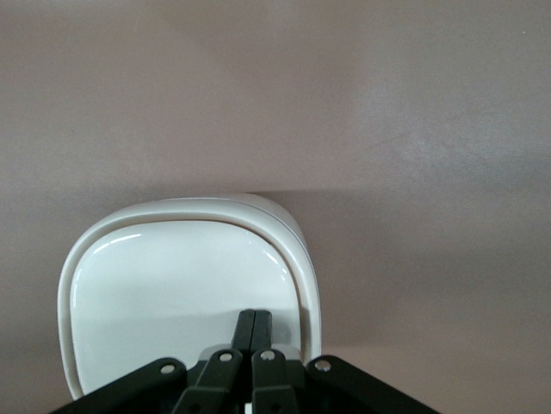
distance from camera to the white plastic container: 6.3 in
